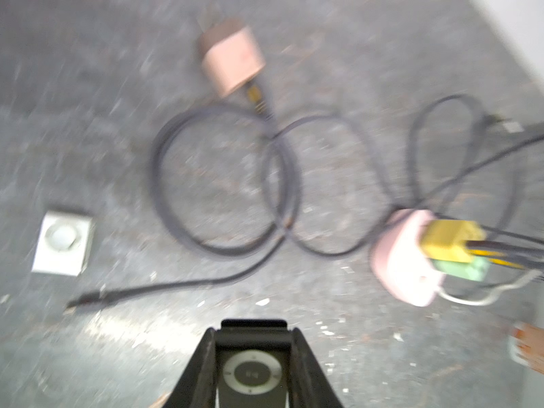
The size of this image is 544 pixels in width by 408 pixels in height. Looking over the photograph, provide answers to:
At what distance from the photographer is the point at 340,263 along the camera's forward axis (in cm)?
28.5

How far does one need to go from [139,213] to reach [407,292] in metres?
0.31

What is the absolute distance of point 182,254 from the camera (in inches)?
7.90

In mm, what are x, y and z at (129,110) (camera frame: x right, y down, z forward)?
(-119, -73, 181)

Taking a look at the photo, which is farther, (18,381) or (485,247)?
(485,247)

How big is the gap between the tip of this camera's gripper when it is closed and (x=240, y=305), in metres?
0.14

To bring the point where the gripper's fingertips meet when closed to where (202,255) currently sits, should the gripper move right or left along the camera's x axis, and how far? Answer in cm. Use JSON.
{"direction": "left", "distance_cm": 5.8}

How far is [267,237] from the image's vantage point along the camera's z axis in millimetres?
239

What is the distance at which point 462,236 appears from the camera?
264mm

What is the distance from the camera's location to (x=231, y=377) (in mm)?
76

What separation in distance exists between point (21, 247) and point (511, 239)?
0.72m

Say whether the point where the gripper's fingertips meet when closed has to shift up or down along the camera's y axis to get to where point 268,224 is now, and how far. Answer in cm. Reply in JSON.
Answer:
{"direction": "up", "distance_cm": 3.1}

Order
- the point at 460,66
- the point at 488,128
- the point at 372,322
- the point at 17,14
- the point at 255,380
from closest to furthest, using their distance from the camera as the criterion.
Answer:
1. the point at 255,380
2. the point at 17,14
3. the point at 372,322
4. the point at 460,66
5. the point at 488,128

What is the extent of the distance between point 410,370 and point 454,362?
0.354 ft

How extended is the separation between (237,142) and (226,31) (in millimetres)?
87

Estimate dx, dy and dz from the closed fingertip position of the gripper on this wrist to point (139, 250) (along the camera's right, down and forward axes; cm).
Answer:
(-10.6, -1.4, 9.0)

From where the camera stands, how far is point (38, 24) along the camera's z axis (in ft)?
0.50

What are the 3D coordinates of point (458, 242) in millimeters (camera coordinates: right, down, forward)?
(198, 38, 261)

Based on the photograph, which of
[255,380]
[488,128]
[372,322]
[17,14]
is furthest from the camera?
[488,128]

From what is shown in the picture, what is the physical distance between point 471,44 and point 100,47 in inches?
20.97

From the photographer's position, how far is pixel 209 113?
212 mm

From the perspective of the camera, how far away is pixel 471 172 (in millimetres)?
411

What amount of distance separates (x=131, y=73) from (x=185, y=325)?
8.28 inches

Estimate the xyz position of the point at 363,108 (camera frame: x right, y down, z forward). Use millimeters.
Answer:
(114, -112, 300)

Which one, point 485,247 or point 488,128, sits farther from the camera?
point 488,128

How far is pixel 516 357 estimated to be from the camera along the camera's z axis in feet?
1.54

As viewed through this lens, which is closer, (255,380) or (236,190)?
(255,380)
